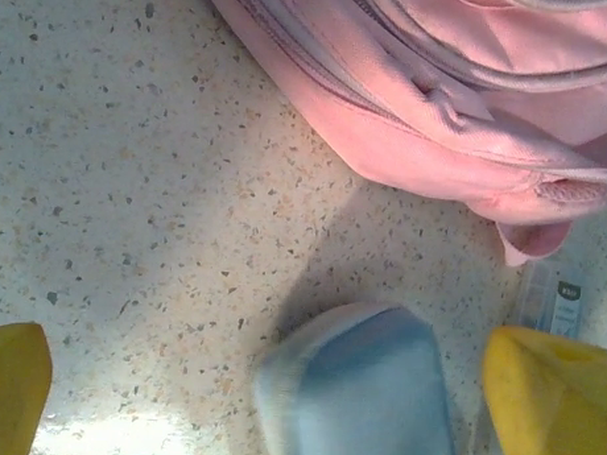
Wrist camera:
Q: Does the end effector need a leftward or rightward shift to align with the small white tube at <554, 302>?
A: With respect to the fingers, the small white tube at <554, 302> is located on the right.
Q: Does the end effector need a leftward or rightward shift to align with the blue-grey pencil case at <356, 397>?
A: With respect to the fingers, the blue-grey pencil case at <356, 397> is located on the right.
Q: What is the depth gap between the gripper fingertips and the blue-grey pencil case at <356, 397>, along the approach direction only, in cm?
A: The fingertips would come level with the blue-grey pencil case at <356, 397> after a forward move of 6 cm.
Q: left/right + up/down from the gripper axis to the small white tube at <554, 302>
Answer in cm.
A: Aligning the claw with the small white tube at <554, 302> in the gripper's own frame takes 18 cm right and 14 cm down.
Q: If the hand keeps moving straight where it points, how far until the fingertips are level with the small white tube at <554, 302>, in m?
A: Only counting the approach direction, the small white tube at <554, 302> is forward of the fingertip plane by 0.17 m.
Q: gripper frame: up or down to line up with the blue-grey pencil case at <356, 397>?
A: In the gripper's own frame, the vertical direction toward the blue-grey pencil case at <356, 397> is down.
